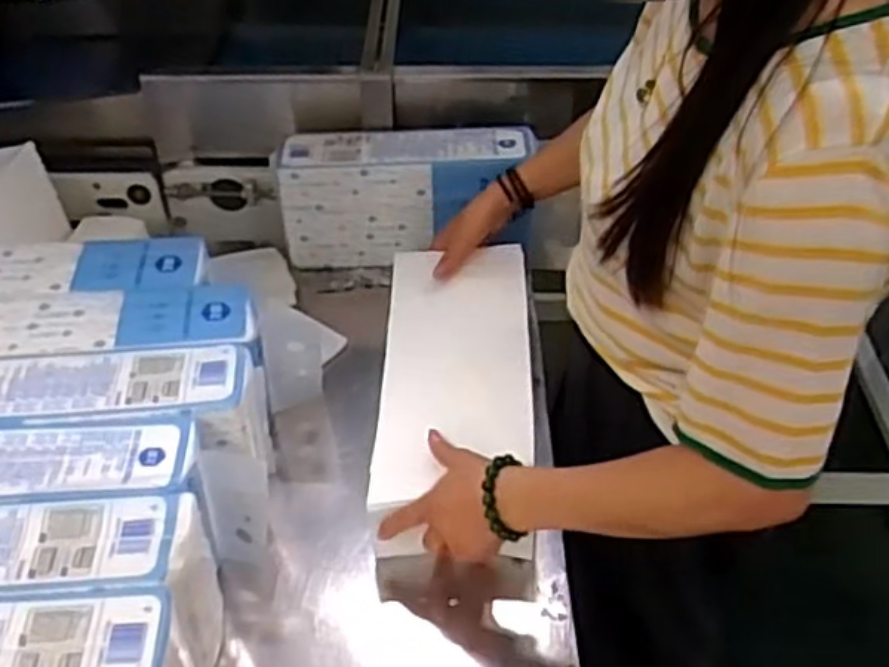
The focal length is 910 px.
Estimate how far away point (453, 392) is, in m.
0.92
